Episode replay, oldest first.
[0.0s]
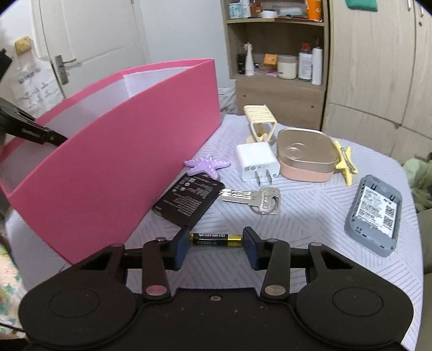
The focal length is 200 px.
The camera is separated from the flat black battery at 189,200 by 192 millimetres.
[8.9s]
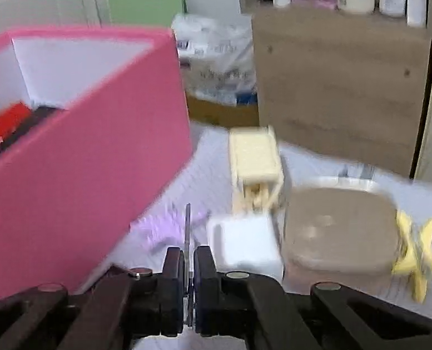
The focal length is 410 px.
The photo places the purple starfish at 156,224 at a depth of 282 millimetres.
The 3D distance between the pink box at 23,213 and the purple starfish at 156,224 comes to 109 millimetres.
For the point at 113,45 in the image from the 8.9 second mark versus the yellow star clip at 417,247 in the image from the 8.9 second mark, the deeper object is the point at 113,45 in the image from the 8.9 second mark.
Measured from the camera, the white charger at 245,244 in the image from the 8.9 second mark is 237 millimetres away.
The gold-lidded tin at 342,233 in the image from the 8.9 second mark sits 228 millimetres from the camera.
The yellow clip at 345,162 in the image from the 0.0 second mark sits 194 millimetres from the camera.
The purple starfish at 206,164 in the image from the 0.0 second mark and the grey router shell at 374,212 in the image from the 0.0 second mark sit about 183 millimetres from each other.
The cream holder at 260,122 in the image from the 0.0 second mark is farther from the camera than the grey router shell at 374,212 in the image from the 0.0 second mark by 74 millimetres.
